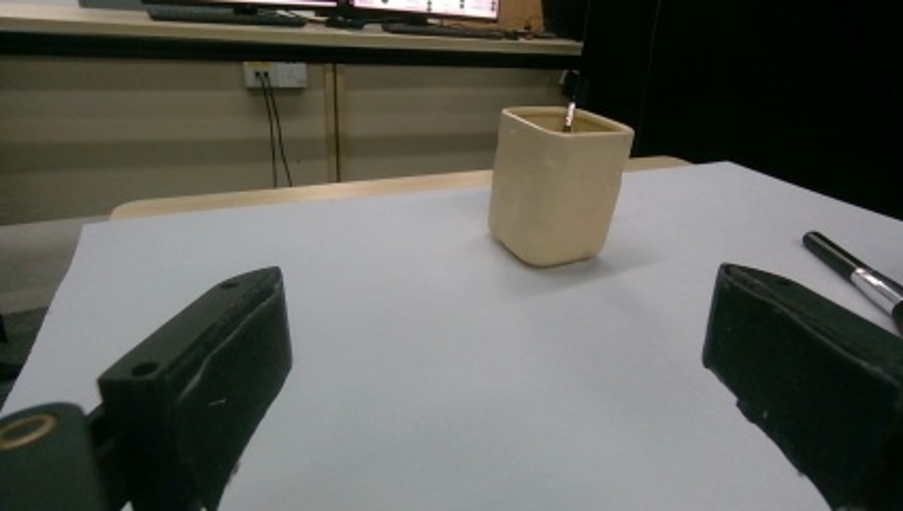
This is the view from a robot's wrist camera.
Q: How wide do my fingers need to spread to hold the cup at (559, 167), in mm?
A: 97 mm
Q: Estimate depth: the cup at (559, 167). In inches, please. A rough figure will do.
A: 13 in
